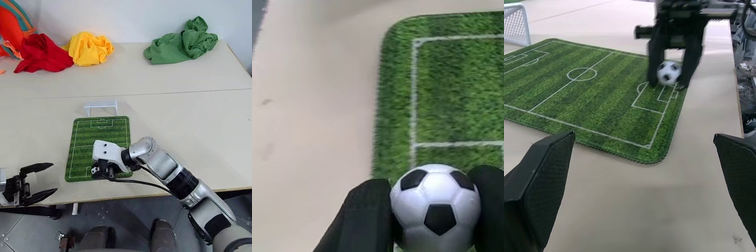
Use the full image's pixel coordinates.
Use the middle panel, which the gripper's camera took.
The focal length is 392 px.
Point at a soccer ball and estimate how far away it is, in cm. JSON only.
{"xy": [437, 212], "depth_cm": 8.2}
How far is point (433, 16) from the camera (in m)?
0.17
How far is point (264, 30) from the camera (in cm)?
17.8
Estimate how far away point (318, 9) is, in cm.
17.9
